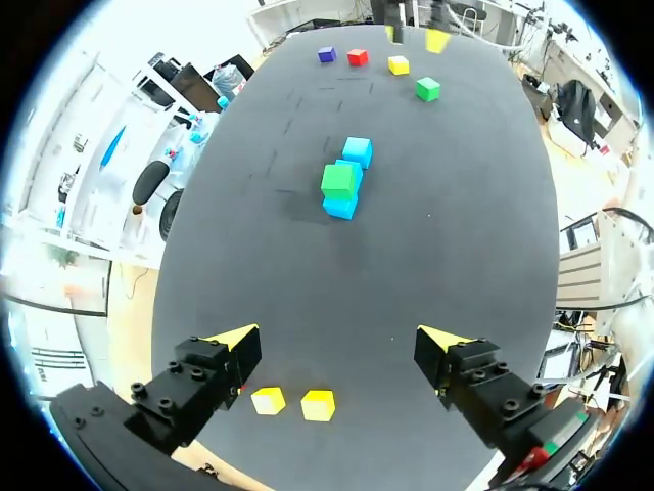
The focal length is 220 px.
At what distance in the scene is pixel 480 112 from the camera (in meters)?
0.251

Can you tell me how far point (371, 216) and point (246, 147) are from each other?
262 millimetres

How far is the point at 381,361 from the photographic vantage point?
22.0 centimetres

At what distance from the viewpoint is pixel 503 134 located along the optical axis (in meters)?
0.235

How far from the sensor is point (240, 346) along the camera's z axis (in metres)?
0.081

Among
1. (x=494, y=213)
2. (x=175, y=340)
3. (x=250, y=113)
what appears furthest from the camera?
(x=250, y=113)

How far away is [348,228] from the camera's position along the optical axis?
260 mm

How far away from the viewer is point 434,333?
0.088 metres

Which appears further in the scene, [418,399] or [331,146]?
[331,146]

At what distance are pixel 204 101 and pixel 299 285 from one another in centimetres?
189.5

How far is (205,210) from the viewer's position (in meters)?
0.325

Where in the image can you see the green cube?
(337, 181)

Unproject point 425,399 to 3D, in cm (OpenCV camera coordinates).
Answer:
(10.6, 17.9, 19.7)

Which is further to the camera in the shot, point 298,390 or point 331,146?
point 331,146

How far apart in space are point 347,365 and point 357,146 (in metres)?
0.267

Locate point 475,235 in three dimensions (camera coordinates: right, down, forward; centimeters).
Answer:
(16.9, -1.8, 22.3)

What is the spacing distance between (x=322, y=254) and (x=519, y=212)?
277 mm

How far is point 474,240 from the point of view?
0.222 meters
